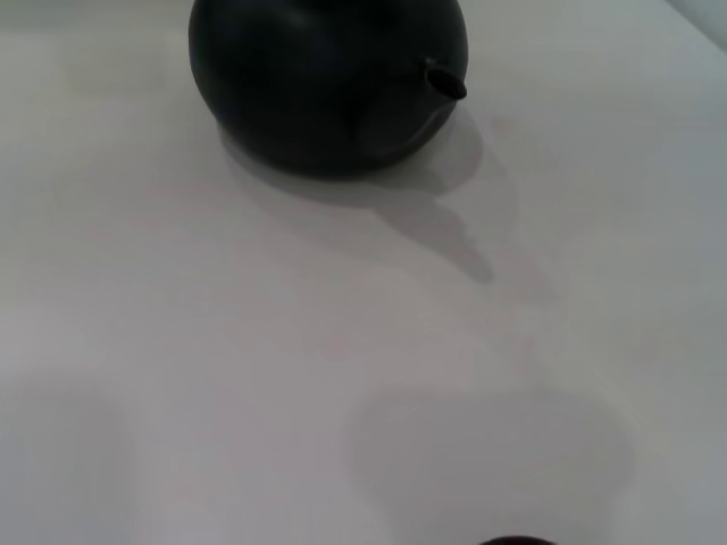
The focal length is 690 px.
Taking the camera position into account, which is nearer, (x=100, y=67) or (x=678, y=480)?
(x=678, y=480)

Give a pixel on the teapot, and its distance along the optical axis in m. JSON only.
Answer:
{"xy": [327, 83], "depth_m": 0.284}

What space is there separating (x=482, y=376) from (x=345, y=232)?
95 millimetres

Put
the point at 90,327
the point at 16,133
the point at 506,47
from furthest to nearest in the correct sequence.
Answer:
the point at 506,47
the point at 16,133
the point at 90,327

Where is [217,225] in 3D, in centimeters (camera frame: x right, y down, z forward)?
(-6.9, -2.2, 31.1)

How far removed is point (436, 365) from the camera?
270 millimetres

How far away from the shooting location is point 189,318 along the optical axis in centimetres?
27.2

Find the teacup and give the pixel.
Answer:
[514, 541]

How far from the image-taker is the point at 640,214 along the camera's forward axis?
35.1cm

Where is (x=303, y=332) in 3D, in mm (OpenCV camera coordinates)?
(-27, 23, 274)

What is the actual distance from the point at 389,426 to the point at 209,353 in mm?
73

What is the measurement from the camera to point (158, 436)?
236mm

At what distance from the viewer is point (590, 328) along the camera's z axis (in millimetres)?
293

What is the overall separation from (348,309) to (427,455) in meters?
0.072

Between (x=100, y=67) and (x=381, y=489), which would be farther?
(x=100, y=67)

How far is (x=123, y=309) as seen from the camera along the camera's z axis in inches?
10.70

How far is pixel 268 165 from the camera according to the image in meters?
0.345

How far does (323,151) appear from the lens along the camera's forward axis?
30.8 centimetres

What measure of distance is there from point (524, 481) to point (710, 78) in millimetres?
341
